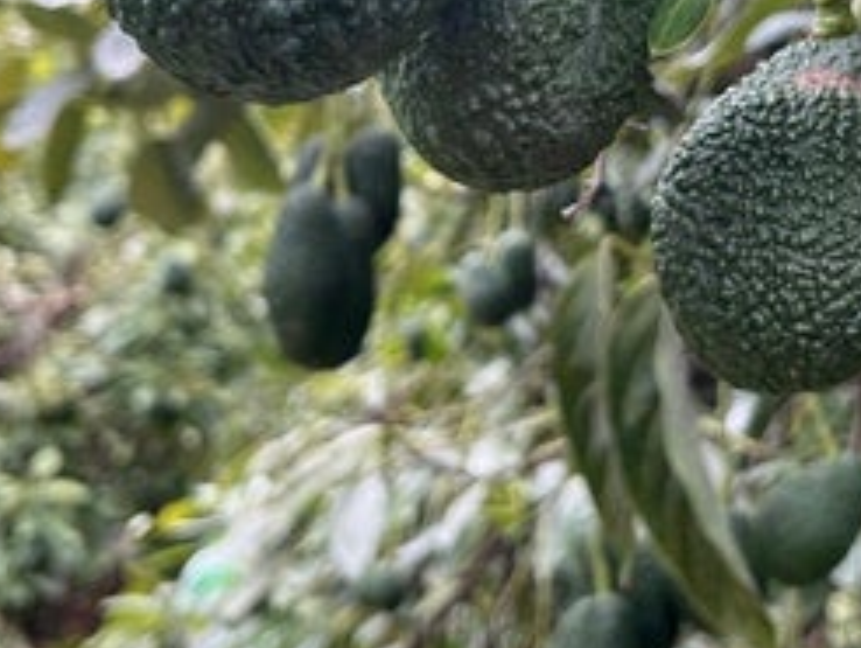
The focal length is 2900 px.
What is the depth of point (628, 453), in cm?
79.5
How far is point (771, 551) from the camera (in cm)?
84.5
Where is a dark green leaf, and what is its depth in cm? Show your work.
Pixel: (673, 467)
Edges: (621, 302), (733, 635)
Size in pixels = √((733 − 621)² + (635 − 302)²) = 351 px
Real size ≈ 9.6 cm
Depth = focal length × real size / size in pixels = 2900 × 9.6 / 351 = 79.3 cm
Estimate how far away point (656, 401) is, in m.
0.798
